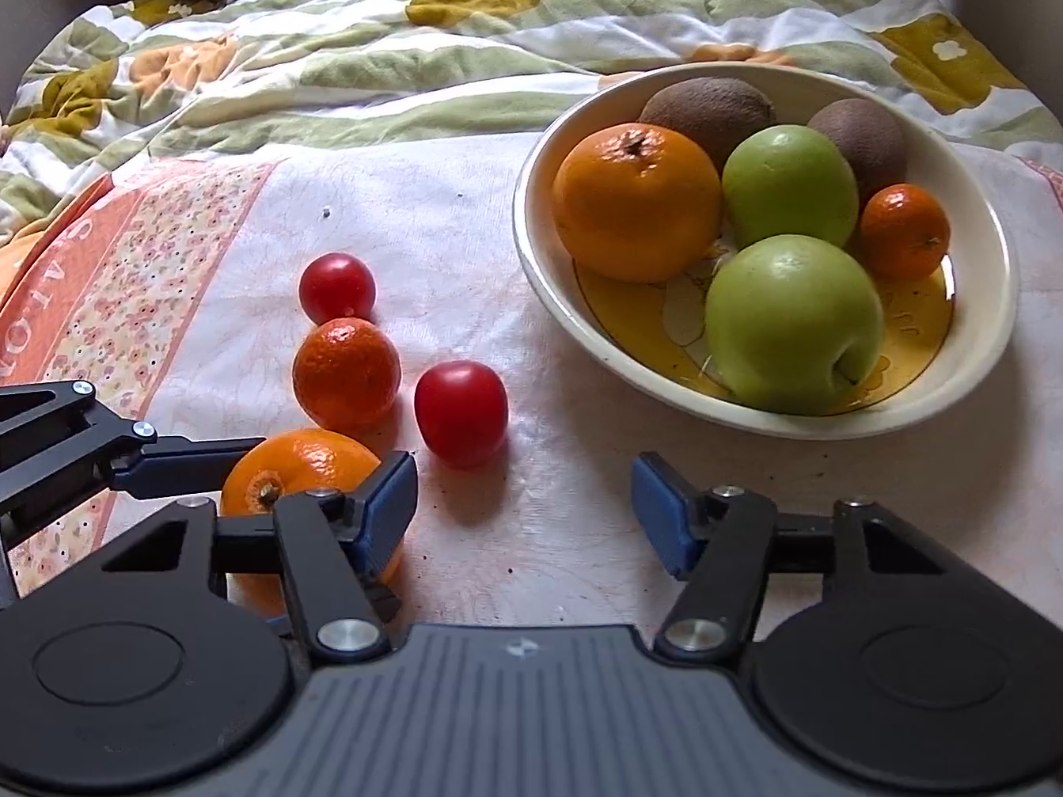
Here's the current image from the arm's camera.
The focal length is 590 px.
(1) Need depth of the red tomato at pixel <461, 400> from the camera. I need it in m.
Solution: about 0.181m
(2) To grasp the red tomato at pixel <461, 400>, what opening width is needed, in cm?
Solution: about 2.9cm
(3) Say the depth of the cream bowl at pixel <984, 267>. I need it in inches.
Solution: about 6.8in
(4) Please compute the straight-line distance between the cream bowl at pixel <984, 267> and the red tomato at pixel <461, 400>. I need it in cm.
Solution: about 20.1cm
